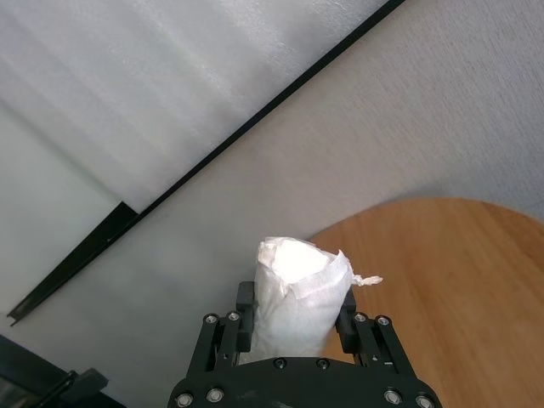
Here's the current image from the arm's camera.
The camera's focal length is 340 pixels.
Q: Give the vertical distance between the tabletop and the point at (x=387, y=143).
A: Its height is 8.8 centimeters.
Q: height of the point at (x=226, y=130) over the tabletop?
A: It's 25.5 centimeters up.
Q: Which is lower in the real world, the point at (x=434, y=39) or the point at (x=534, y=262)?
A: It's the point at (x=534, y=262).
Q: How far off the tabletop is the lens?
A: The camera is at 30.6 centimeters.
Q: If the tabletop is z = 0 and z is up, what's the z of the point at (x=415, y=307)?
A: It's 0.0 centimeters up.
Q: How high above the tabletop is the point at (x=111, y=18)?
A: It's 47.4 centimeters up.
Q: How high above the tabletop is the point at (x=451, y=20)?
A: Its height is 18.6 centimeters.
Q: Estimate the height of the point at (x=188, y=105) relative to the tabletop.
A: It's 32.3 centimeters up.
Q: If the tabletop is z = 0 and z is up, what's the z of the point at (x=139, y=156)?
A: It's 32.3 centimeters up.
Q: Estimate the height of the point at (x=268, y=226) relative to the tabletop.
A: Its height is 5.4 centimeters.
